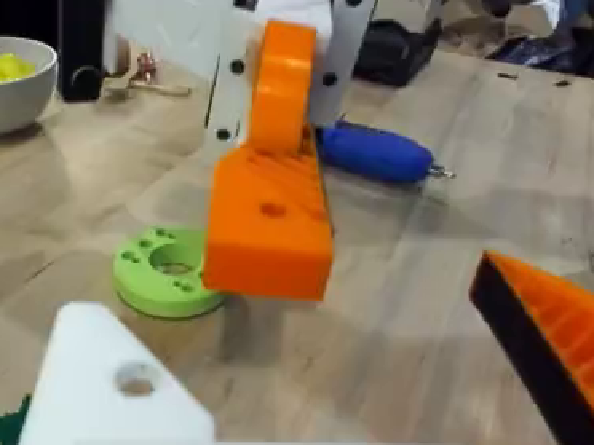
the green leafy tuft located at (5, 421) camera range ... 279 millimetres
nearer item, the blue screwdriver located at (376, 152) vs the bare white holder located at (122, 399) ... the bare white holder
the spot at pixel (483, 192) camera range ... 594 millimetres
